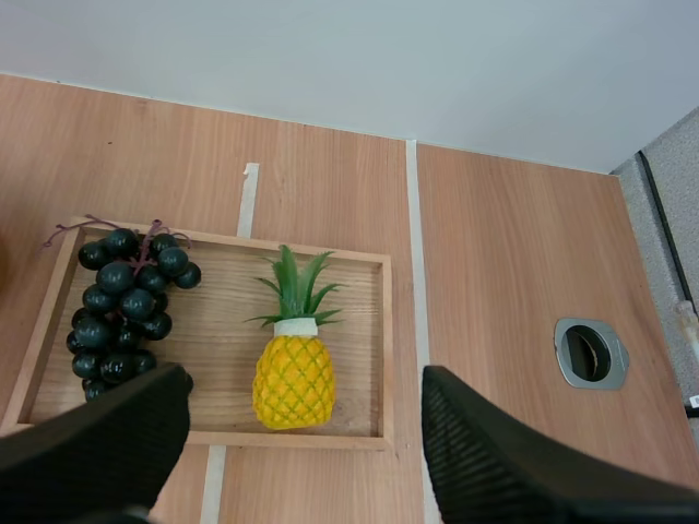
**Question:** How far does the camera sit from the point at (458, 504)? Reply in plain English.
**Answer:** 8.4 cm.

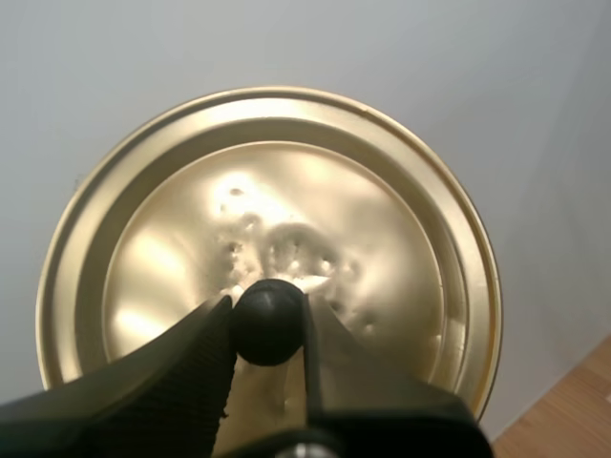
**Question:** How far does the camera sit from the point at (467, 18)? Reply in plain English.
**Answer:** 35.2 cm.

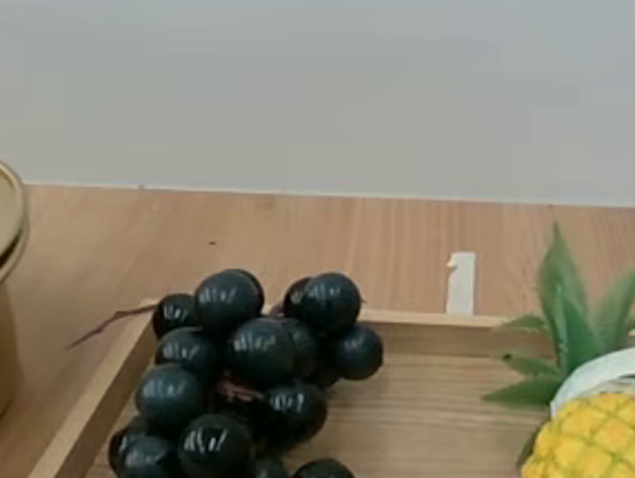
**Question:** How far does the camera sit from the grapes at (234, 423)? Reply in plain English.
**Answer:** 24.5 cm.

